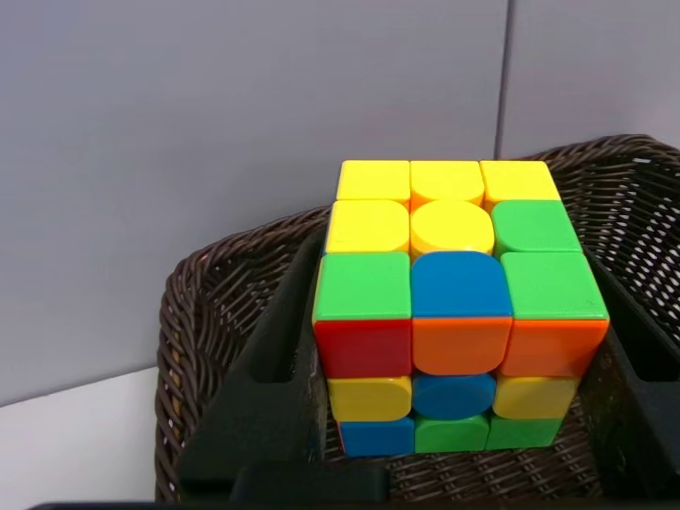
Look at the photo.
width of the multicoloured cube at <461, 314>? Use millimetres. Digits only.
58
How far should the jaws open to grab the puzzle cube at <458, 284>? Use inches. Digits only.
0.8
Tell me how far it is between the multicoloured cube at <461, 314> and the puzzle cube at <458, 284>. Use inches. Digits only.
0.3
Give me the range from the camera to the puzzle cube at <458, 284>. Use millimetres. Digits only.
94
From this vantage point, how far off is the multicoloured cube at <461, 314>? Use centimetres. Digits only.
8.9
